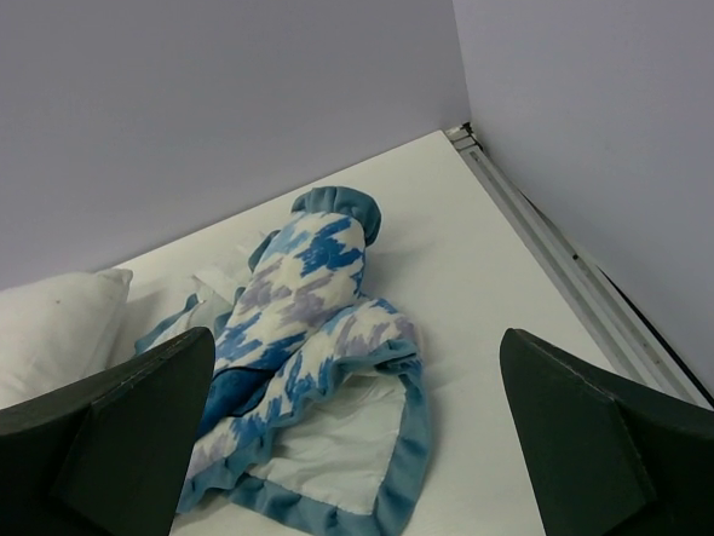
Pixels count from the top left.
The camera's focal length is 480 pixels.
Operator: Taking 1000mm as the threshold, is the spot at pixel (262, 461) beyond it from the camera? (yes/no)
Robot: no
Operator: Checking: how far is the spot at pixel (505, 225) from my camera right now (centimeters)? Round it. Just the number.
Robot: 66
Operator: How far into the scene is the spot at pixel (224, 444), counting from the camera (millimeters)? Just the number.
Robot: 530
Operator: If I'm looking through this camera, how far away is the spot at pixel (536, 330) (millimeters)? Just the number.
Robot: 538
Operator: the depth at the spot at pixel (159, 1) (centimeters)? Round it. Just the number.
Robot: 62
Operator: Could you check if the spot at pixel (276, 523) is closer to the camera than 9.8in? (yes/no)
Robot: no
